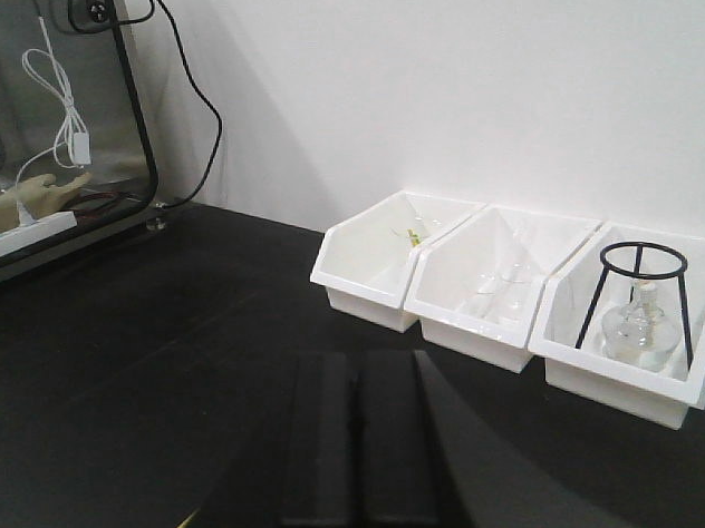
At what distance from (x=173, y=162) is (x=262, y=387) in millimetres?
799

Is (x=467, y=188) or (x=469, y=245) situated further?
(x=467, y=188)

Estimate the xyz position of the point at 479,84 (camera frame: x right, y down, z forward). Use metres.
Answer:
(0.168, -0.239, 0.725)

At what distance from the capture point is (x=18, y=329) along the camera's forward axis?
0.842 metres

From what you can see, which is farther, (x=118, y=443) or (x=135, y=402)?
(x=135, y=402)

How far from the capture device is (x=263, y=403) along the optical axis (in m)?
0.617

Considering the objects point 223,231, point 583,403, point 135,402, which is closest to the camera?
point 583,403

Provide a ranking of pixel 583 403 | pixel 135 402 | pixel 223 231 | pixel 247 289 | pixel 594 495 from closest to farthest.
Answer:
pixel 594 495
pixel 583 403
pixel 135 402
pixel 247 289
pixel 223 231

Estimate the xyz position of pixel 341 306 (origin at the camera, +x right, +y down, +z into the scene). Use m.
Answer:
(-0.015, 0.060, 0.770)

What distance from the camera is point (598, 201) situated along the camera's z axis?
0.689m

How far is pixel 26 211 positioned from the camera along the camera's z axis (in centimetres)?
98.0

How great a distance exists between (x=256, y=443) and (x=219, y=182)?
1.160 m

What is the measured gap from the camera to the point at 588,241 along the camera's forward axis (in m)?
0.653

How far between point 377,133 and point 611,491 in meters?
0.589

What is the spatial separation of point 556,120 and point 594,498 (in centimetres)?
43.4

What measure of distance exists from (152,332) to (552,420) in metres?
0.540

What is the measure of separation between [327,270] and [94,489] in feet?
1.218

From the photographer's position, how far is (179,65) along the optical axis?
1117mm

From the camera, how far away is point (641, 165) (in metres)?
0.640

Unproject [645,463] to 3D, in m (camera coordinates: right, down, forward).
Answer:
(0.256, 0.175, 0.492)

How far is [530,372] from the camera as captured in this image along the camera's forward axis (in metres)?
0.616

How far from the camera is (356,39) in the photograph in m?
0.821

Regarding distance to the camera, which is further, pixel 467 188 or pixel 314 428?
pixel 467 188
